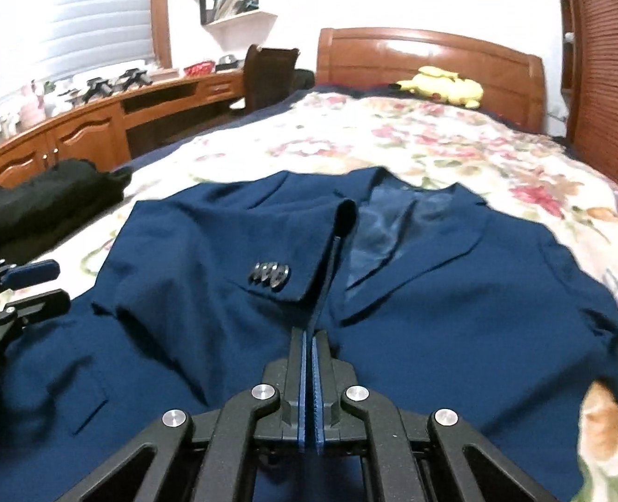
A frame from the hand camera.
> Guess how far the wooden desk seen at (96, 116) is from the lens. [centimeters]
It's about 86.1 cm away.
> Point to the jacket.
(476, 325)
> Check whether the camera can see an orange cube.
nope
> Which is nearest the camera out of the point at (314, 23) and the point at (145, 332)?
Pretty sure it's the point at (145, 332).
